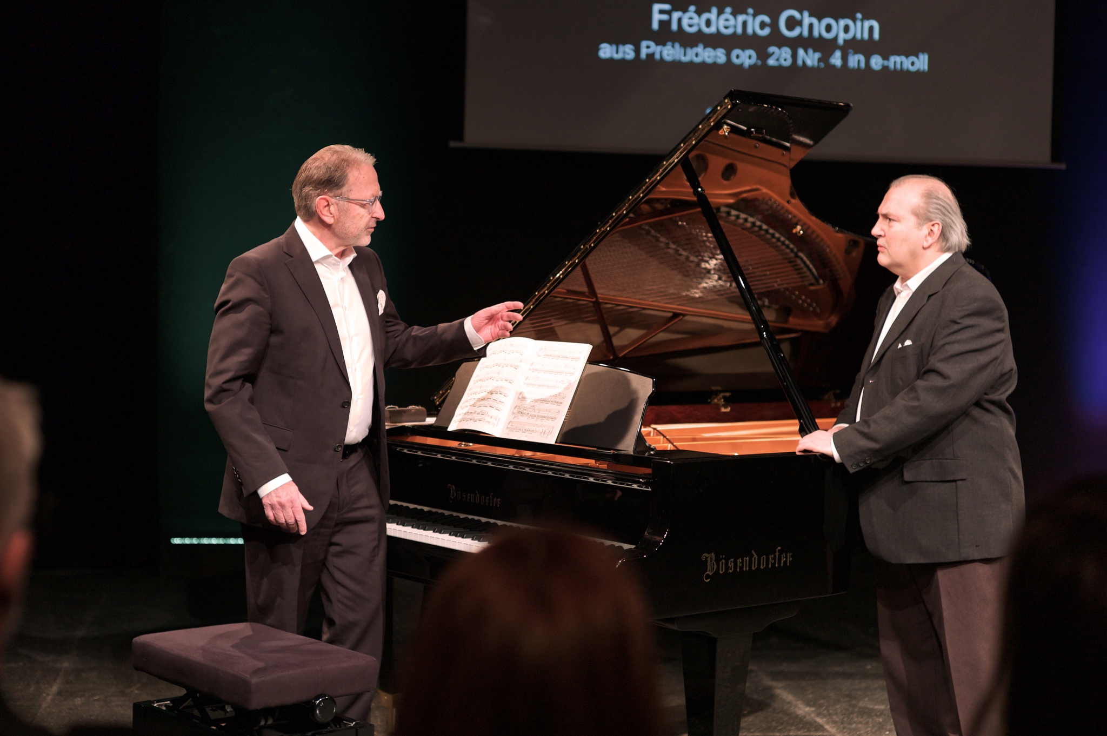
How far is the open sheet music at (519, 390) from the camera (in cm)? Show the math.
Edge pixels: (448, 429), (590, 346)
Physical span ≈ 45.8 cm
Span in the image = sqrt((590 - 448)^2 + (429 - 346)^2) = 164 px
Focal length ≈ 1060 px
Distance from the camera = focal length * physical span / span in the image = 1060 * 45.8 / 164 = 296.0 cm
